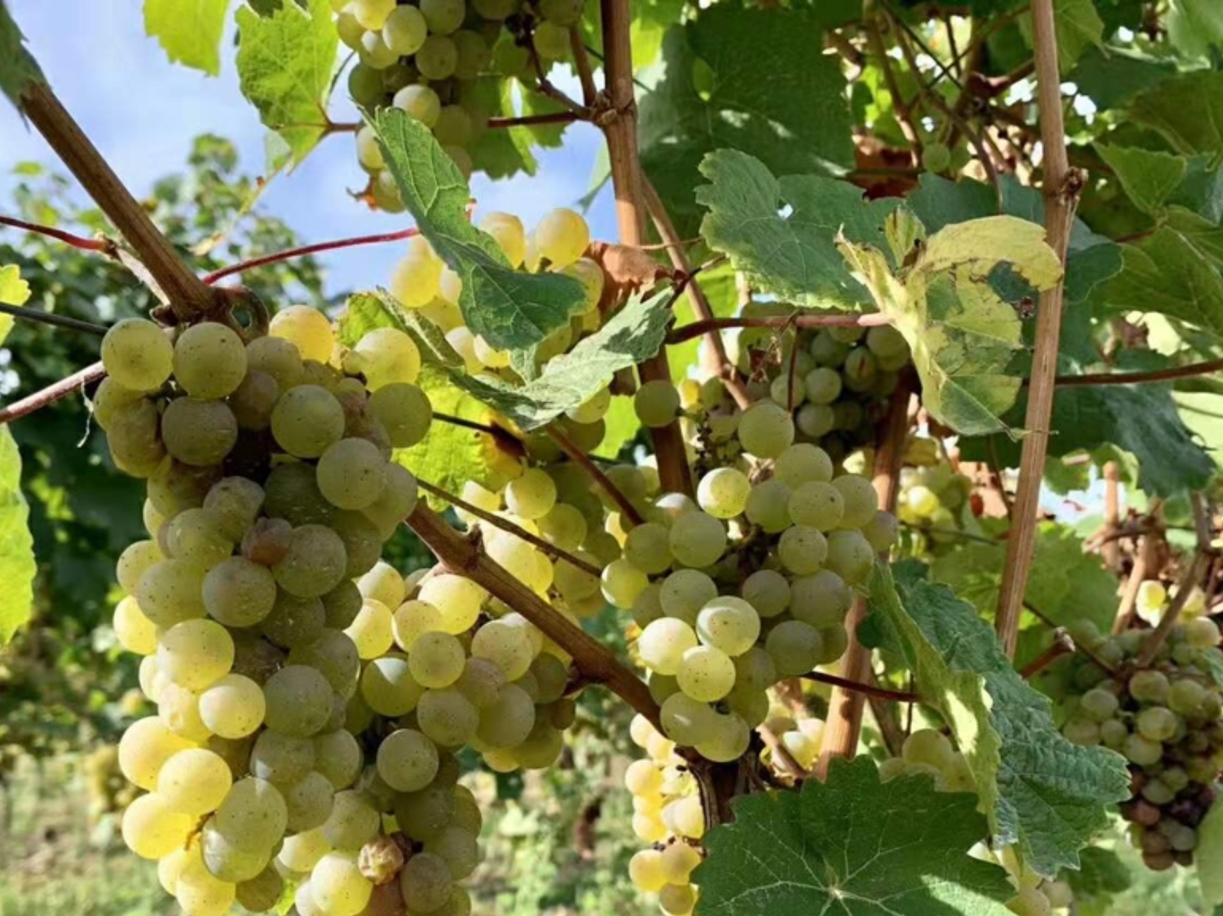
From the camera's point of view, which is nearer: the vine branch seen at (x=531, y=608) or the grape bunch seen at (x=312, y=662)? The grape bunch
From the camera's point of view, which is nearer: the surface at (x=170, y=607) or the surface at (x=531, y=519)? The surface at (x=170, y=607)
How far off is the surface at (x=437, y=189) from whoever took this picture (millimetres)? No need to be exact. Approximately 321 mm
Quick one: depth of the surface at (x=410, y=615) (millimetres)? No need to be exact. Approximately 342 mm
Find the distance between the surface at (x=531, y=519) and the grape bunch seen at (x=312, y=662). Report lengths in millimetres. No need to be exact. Approximately 110 mm
